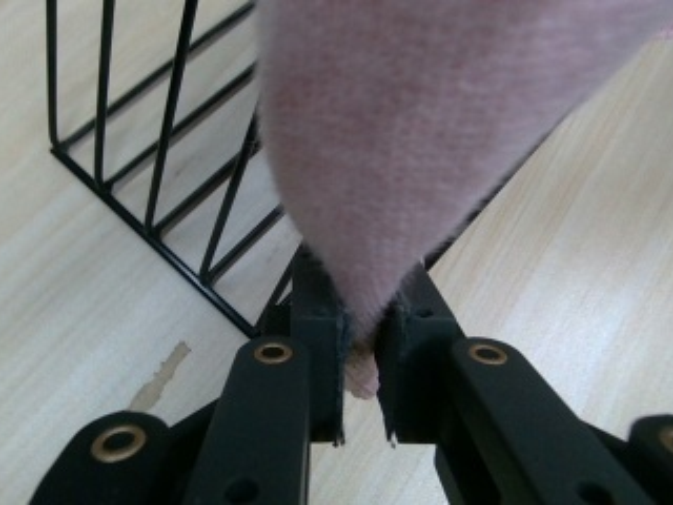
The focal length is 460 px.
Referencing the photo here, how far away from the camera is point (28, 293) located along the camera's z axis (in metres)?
0.181

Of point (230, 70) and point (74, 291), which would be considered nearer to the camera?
point (74, 291)

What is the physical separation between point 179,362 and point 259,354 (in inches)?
4.79

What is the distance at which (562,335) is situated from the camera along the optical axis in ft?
0.670

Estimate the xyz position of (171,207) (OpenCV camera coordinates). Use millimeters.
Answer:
(-75, -21, 203)

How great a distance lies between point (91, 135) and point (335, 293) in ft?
0.594

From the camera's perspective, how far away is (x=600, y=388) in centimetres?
19.8

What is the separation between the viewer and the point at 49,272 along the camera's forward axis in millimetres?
185

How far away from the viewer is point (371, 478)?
0.572 ft

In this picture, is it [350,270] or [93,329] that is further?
[93,329]

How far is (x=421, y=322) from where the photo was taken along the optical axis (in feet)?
0.256

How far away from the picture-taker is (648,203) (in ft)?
0.767

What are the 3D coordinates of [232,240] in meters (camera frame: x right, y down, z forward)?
(-0.047, -0.005, 0.201)

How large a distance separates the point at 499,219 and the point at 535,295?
38 millimetres

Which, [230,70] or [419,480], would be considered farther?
[230,70]

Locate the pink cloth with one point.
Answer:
[413,127]

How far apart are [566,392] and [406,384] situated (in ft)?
0.486

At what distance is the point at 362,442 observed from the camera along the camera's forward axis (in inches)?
7.01
